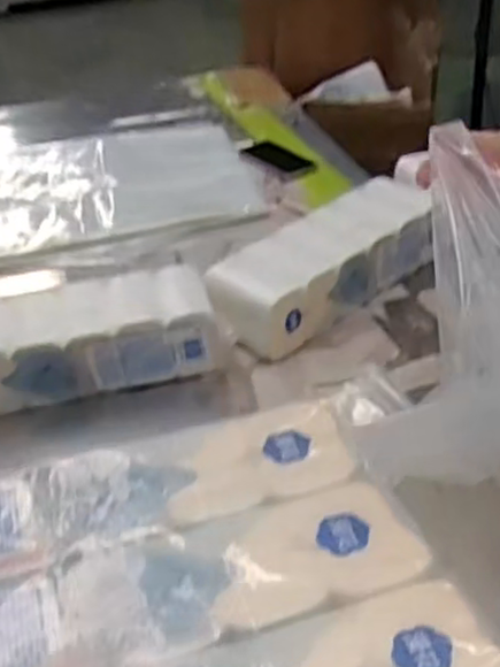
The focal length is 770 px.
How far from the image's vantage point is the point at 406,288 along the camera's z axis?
3.913 ft

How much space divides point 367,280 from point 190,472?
671 millimetres

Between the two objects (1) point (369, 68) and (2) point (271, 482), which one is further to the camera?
(1) point (369, 68)

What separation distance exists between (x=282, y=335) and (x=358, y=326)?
0.457 ft

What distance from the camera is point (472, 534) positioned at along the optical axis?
776 mm

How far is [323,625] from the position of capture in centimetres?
40.8

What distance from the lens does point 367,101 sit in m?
1.923

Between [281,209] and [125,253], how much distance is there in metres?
0.281

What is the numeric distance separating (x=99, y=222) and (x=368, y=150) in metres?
0.827

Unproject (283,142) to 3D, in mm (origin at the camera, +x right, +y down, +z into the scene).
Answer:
(74, -358, 1627)

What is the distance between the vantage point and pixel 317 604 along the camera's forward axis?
1.389ft

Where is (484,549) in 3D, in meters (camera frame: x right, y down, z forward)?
(0.246, 0.223, 0.758)

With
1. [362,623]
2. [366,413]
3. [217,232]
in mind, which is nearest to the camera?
[362,623]

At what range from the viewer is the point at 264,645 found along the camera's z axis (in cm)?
40.2

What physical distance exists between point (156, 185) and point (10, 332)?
1.767 feet

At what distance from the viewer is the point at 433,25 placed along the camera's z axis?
1.842 metres

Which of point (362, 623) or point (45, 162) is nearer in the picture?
point (362, 623)

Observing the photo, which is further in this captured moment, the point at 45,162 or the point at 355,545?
the point at 45,162

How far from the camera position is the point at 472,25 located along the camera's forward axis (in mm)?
2446

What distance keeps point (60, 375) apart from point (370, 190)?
54.7 cm

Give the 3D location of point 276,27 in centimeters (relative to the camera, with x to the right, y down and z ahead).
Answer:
(7.7, -68.7, 200.4)

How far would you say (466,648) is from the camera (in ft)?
1.254

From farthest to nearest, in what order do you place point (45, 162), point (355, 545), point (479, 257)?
point (45, 162) > point (479, 257) > point (355, 545)
